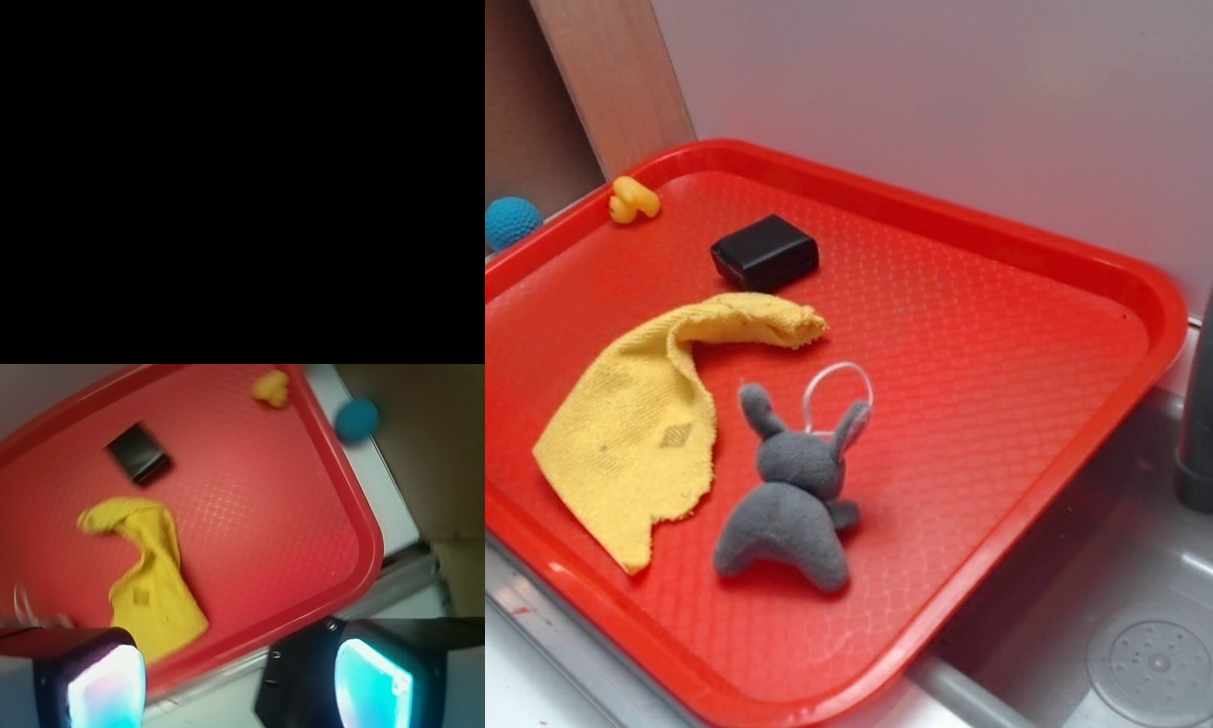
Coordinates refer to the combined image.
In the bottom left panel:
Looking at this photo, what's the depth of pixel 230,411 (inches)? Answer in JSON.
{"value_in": 9.8}
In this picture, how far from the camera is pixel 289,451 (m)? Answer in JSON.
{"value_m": 0.249}
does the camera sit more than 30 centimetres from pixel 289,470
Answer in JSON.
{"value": false}
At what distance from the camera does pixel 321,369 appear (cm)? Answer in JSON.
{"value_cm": 25.1}
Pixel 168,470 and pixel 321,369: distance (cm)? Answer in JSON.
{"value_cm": 18.0}
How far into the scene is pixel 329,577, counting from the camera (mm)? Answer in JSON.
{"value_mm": 247}
